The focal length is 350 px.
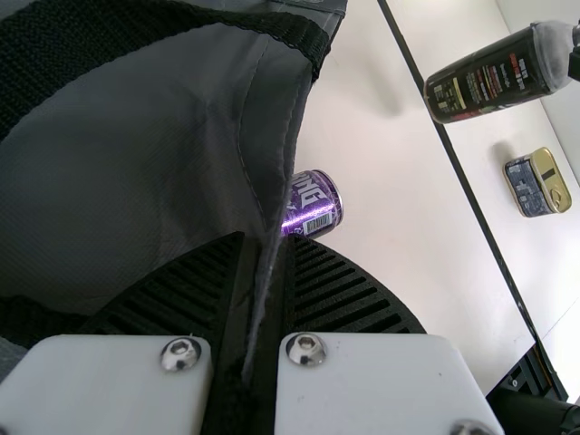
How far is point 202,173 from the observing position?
0.768ft

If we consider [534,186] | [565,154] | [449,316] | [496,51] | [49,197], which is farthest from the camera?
[565,154]

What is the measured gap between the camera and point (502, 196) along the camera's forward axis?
53.0 cm

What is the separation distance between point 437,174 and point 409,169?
51 millimetres

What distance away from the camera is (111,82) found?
0.21 meters

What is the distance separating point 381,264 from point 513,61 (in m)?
0.23

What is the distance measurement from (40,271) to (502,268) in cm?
53.4

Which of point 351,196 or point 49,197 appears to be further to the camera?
point 351,196

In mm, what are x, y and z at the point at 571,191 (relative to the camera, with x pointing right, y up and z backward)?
(509, 37, -633)

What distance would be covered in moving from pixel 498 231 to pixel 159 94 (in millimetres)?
490

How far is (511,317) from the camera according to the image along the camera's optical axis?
0.48 m

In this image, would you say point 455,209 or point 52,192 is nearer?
point 52,192

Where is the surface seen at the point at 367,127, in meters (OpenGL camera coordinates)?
(0.094, 0.103, -0.431)

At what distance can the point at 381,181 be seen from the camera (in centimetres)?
42.1

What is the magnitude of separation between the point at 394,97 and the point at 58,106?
0.39 metres

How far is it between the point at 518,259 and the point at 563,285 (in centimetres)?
11.9

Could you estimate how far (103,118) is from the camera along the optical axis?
0.21m

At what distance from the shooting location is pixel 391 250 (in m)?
0.41

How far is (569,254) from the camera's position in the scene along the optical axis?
1.927 feet

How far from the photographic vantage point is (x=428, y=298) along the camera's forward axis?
1.363 ft

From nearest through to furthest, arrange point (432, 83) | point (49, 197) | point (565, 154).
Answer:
point (49, 197) → point (432, 83) → point (565, 154)

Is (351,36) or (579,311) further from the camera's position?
(579,311)

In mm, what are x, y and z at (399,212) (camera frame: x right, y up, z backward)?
(131, -1, -424)
